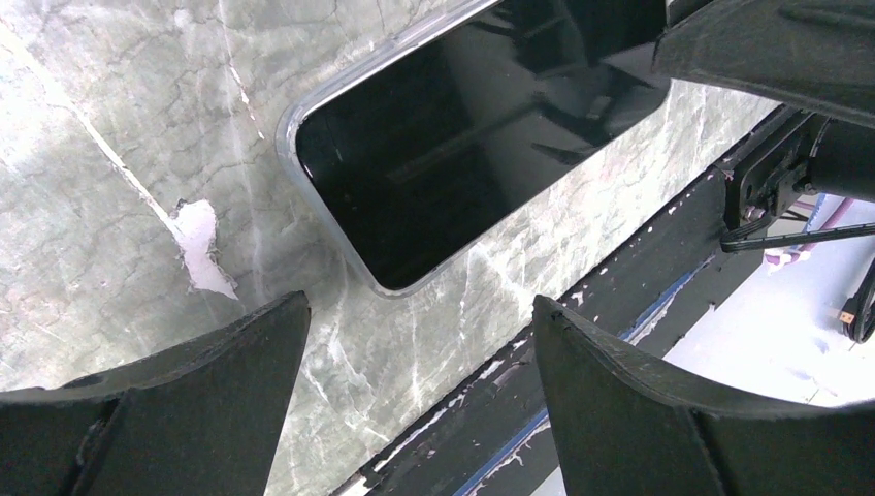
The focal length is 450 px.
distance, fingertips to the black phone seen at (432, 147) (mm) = 52
